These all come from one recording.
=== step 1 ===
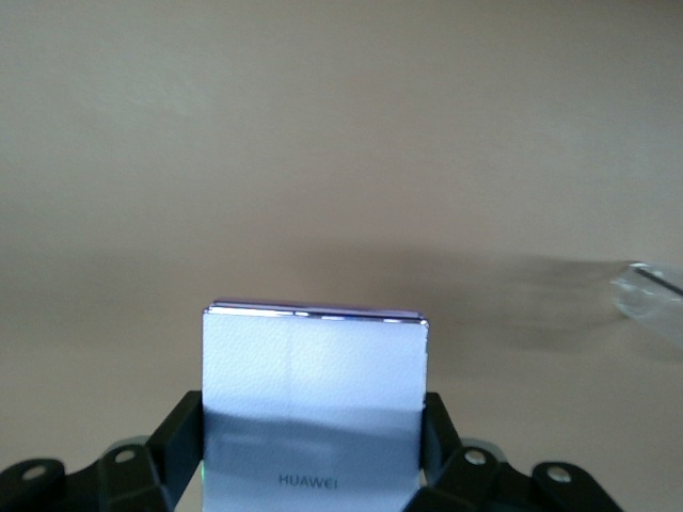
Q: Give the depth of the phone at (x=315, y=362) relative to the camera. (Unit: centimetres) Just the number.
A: 13.4
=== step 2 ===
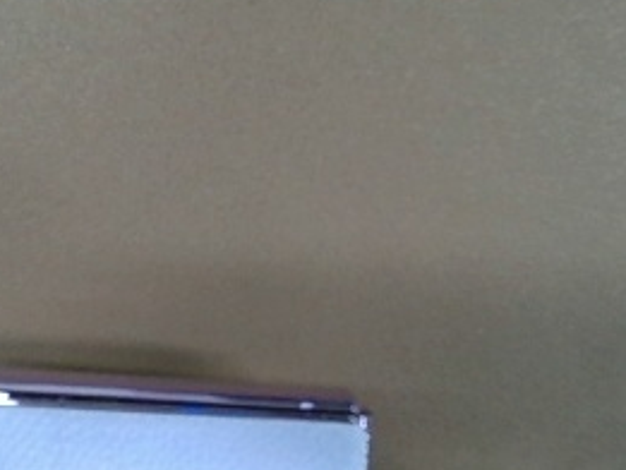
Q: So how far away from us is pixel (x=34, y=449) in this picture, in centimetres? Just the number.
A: 12.9
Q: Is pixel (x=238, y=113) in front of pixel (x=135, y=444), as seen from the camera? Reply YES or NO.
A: NO
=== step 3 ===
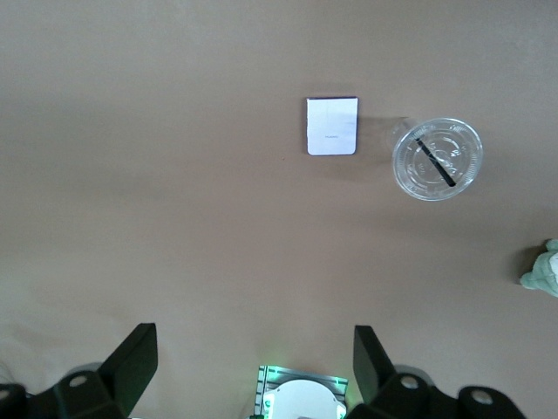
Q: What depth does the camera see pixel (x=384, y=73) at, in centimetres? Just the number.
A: 48.6
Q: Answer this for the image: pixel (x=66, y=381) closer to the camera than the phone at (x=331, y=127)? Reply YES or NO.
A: YES
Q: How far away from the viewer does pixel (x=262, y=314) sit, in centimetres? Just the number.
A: 68.6
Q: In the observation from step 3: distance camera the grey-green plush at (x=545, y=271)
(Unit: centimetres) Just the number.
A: 52.8
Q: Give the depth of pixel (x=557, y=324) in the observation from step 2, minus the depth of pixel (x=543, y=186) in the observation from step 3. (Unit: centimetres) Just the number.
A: -34.3
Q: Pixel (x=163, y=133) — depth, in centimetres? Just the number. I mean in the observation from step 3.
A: 55.8
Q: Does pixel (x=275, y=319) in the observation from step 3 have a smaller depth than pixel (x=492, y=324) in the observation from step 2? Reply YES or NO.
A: NO
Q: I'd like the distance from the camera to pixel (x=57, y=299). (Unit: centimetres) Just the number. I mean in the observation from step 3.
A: 73.3
